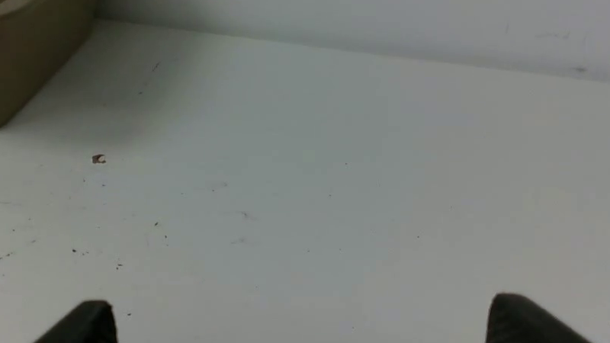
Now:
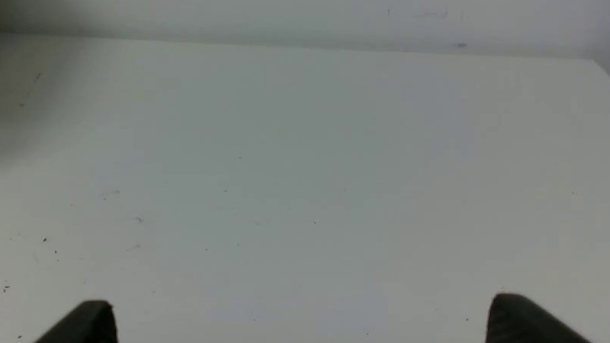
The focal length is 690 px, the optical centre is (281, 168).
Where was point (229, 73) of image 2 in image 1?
[340, 78]
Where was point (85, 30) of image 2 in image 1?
[202, 25]
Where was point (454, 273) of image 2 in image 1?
[564, 304]
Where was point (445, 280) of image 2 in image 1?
[553, 310]
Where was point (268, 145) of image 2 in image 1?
[374, 154]
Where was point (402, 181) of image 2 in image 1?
[512, 203]
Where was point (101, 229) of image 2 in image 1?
[208, 219]
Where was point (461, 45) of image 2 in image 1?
[582, 69]
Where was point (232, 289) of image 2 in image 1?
[332, 293]
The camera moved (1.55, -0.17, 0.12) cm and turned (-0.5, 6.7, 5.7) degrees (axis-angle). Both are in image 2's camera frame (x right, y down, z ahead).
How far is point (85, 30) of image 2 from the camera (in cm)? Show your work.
In image 1: (202, 25)
Lens distortion: small
With the camera's turn undone = (202, 25) rotated by (0.5, -6.7, -5.7) degrees = (104, 28)
Disparity in x = 104 - 85 = 19 px
Pixels from centre = 104 - 281 = -177 px
Depth = (focal length × move right - pixels from centre × move ahead) / disparity = (690 × 1.55 - (-177) × 0.12) / 19 = (1069.5 - (-21.24)) / 19 = 1090.74 / 19 = 57.4 cm
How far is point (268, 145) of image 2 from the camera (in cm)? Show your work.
In image 1: (374, 154)
Lens distortion: small
With the camera's turn undone = (374, 154) rotated by (0.5, -6.7, -5.7) degrees = (291, 143)
Disparity in x = 291 - 268 = 23 px
Pixels from centre = 291 - 281 = 10 px
Depth = (focal length × move right - pixels from centre × move ahead) / disparity = (690 × 1.55 - 10 × 0.12) / 23 = (1069.5 - 1.2) / 23 = 1068.3 / 23 = 46.4 cm
